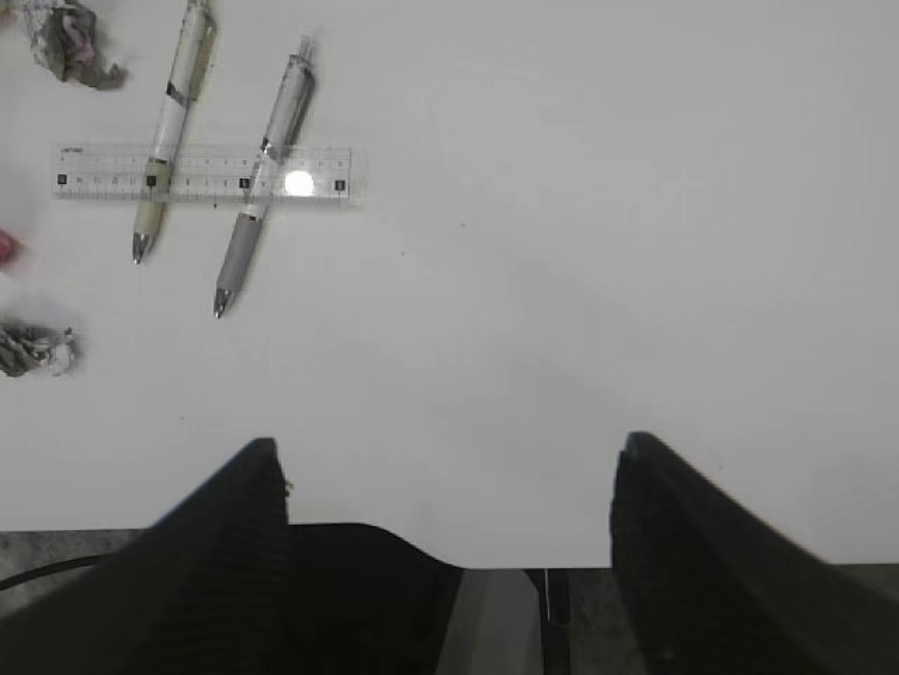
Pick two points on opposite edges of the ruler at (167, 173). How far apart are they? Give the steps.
True size ≈ 16.1 cm
Opposite edges: (53, 172), (350, 176)
Size in pixels = √((350 - 53)² + (176 - 172)²) = 297 px
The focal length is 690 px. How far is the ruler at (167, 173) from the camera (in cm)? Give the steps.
Distance from the camera = focal length × true size / size in pixels = 690 × 16.1 / 297 = 37.4 cm
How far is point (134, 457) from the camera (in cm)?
37.4
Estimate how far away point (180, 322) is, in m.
0.369
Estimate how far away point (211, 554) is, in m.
0.085
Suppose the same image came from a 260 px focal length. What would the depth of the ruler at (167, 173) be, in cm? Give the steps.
Distance from the camera = focal length × true size / size in pixels = 260 × 16.1 / 297 = 14.1 cm
